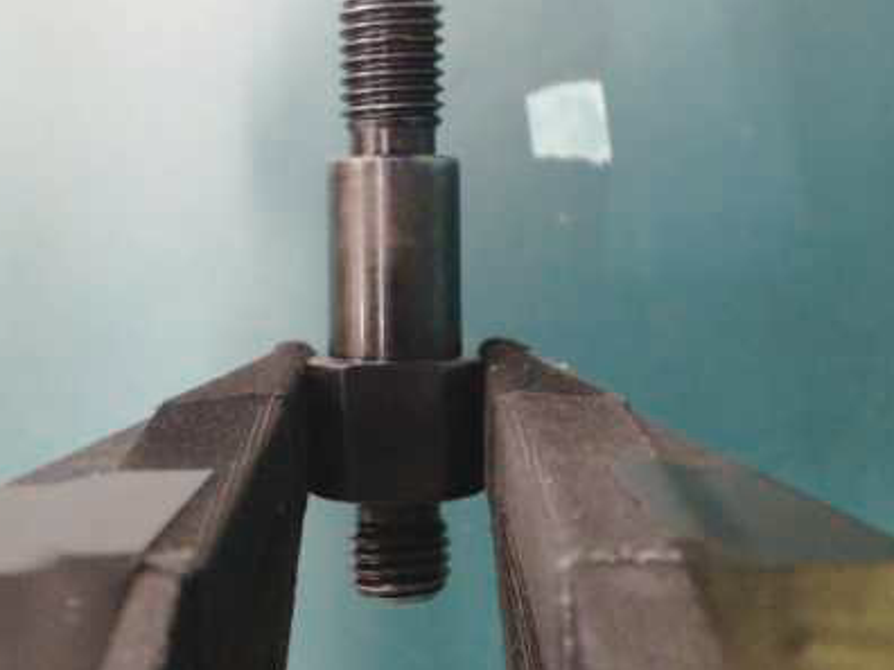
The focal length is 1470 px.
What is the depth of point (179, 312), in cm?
19.9
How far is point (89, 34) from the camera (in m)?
0.21
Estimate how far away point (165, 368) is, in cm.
19.7
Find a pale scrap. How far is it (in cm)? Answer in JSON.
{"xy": [570, 120], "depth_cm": 19.7}
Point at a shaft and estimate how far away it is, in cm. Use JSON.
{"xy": [391, 262], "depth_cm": 14.6}
